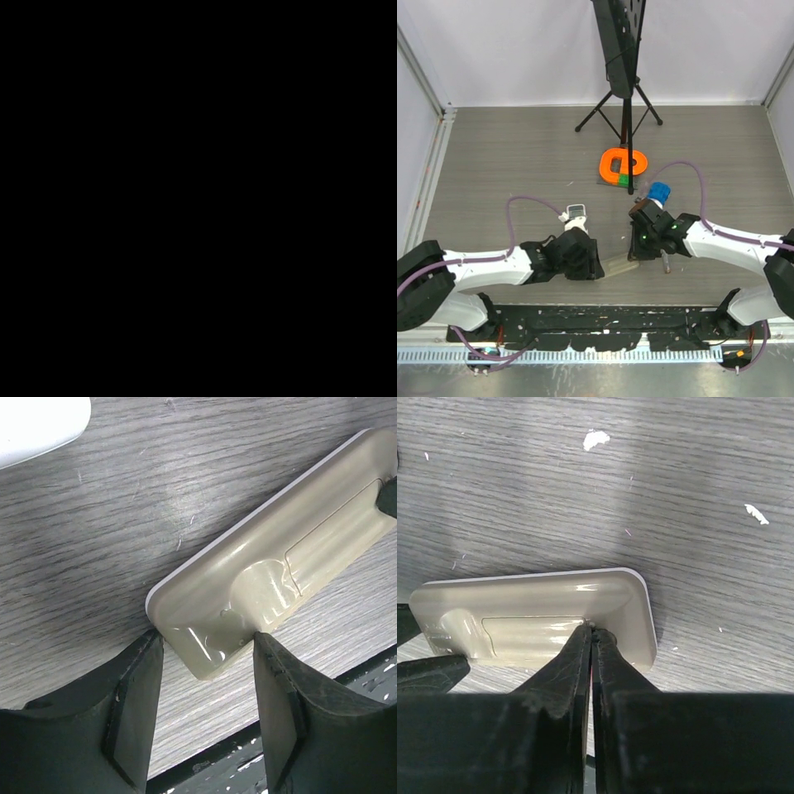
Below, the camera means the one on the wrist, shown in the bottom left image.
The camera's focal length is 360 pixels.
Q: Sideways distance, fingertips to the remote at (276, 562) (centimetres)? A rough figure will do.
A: 3 cm right
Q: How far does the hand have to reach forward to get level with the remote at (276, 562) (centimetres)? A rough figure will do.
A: 2 cm
